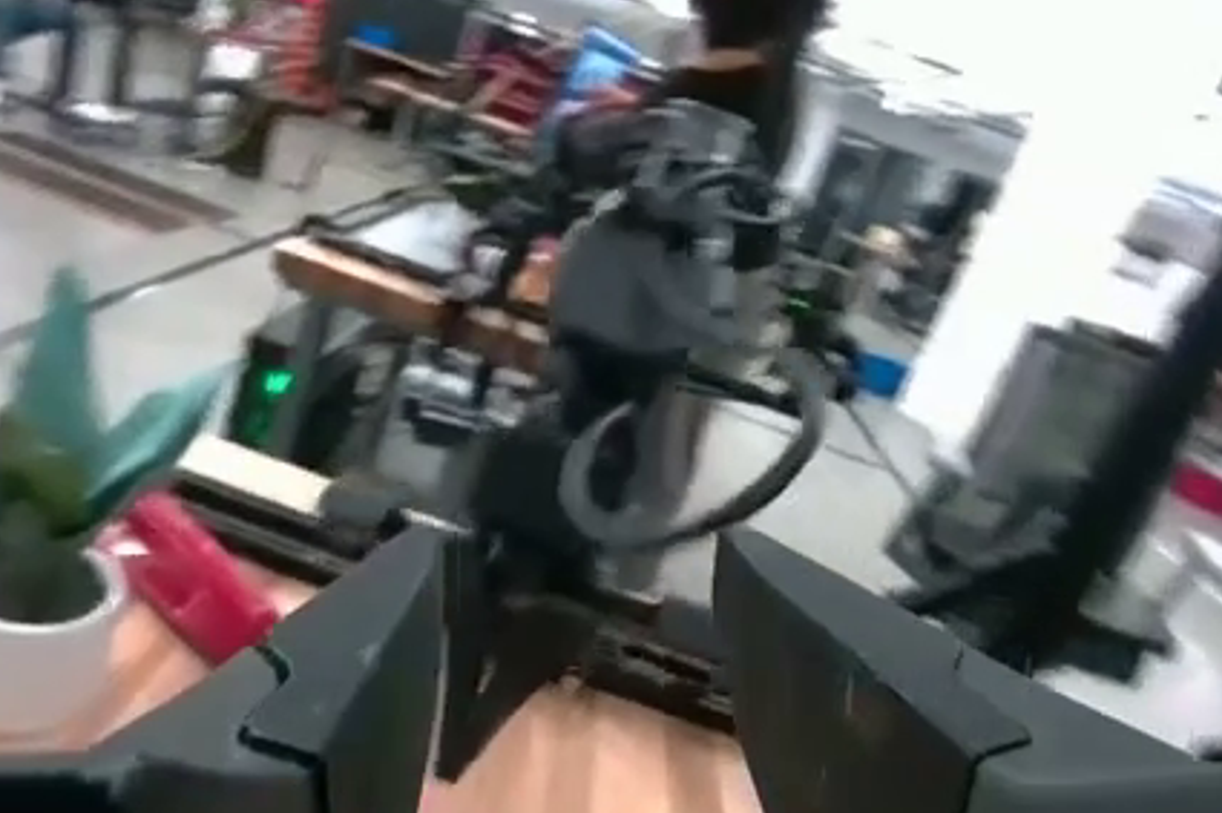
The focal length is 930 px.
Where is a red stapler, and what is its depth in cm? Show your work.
Location: (211, 607)
Edges: (159, 610), (220, 549)
Span in the image = sqrt((220 - 159)**2 + (610 - 549)**2) = 86 px
Physical span ~ 6.1 cm
Distance = focal length * physical span / span in the image = 930 * 6.1 / 86 = 66.0 cm
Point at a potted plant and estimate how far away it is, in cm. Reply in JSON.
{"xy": [27, 590], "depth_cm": 52.6}
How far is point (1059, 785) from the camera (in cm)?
5.4
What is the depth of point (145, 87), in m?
5.334
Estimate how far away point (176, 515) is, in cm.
68.3
